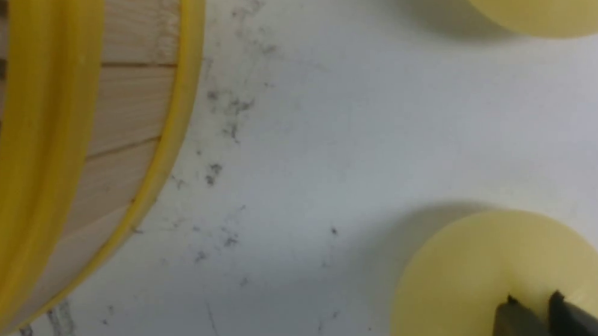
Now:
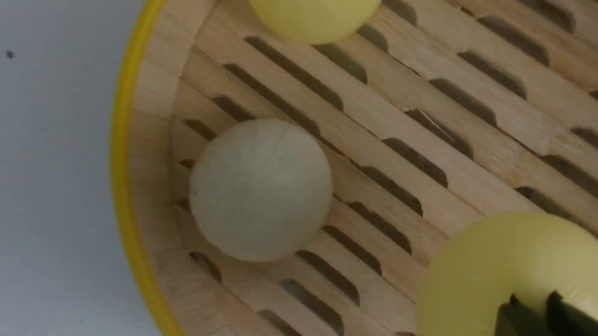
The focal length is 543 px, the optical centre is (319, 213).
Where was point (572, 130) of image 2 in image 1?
out of view
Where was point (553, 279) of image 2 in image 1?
moved
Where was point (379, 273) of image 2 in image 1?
out of view
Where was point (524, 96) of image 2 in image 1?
out of view
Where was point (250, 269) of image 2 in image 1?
out of view
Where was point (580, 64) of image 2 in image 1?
out of view
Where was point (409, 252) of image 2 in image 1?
out of view
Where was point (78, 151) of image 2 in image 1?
out of view
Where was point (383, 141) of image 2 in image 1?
out of view
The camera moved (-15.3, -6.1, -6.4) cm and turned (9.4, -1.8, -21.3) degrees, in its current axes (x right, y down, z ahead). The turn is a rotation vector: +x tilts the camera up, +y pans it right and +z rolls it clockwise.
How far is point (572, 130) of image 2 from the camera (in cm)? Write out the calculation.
Match in image 1: out of view, so can't triangulate
Depth by eye: about 19.6 cm
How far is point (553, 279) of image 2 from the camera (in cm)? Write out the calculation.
Match in image 1: it moved, so can't triangulate
Depth by eye: about 11.5 cm
